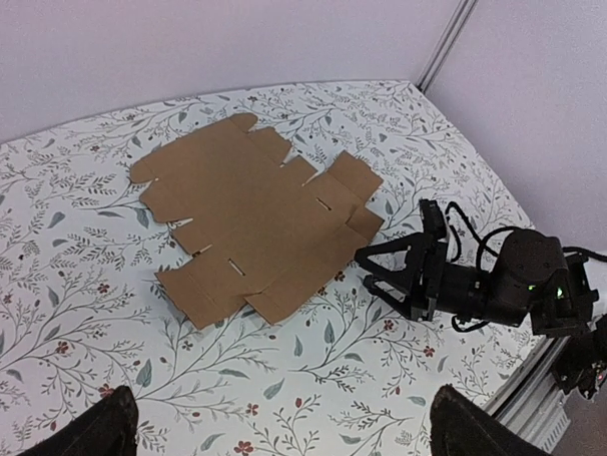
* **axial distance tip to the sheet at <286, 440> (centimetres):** 14.7
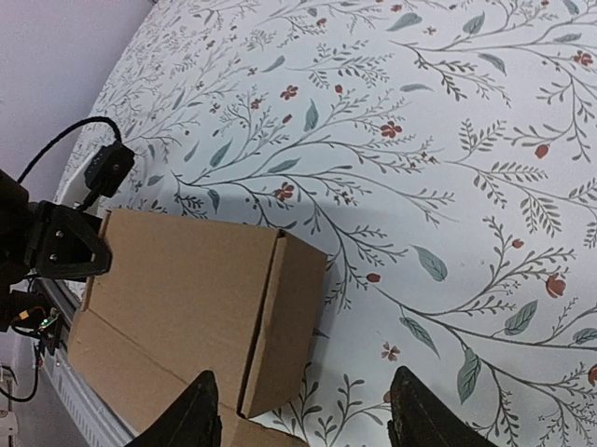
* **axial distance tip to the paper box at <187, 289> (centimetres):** 7.4
